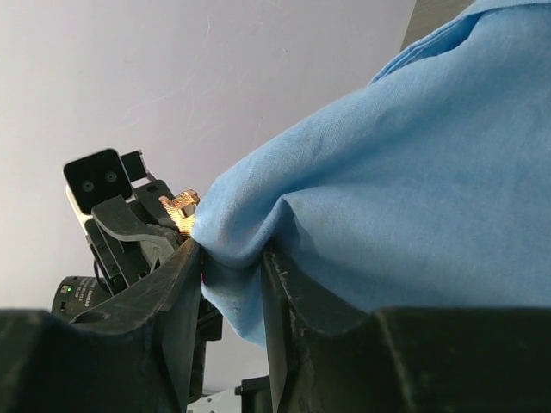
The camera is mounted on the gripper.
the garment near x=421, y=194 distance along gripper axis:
0.008 m.
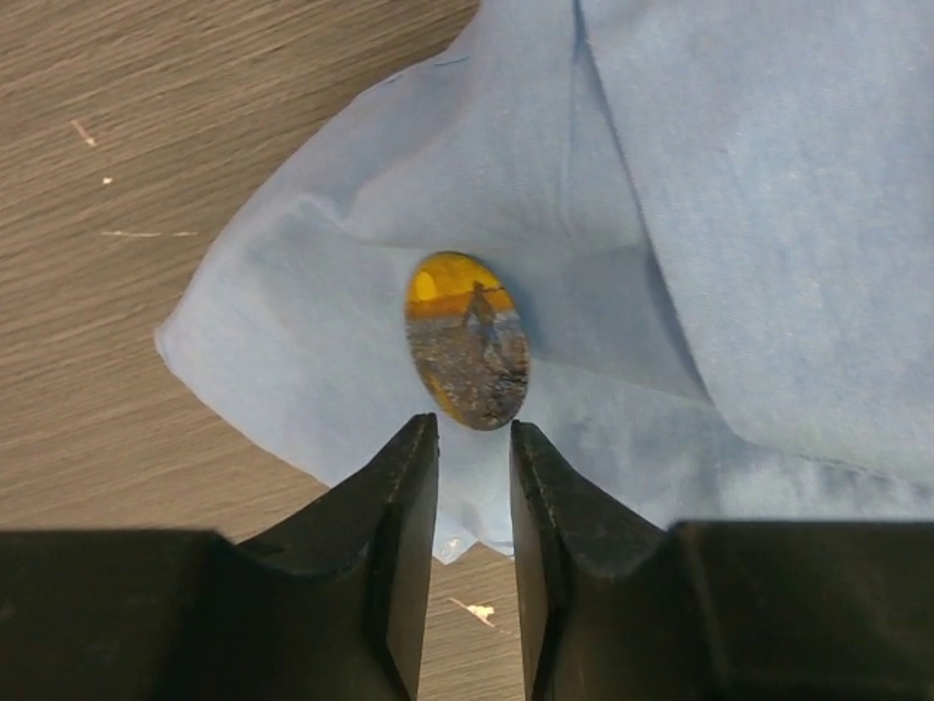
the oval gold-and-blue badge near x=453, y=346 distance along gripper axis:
0.009 m.
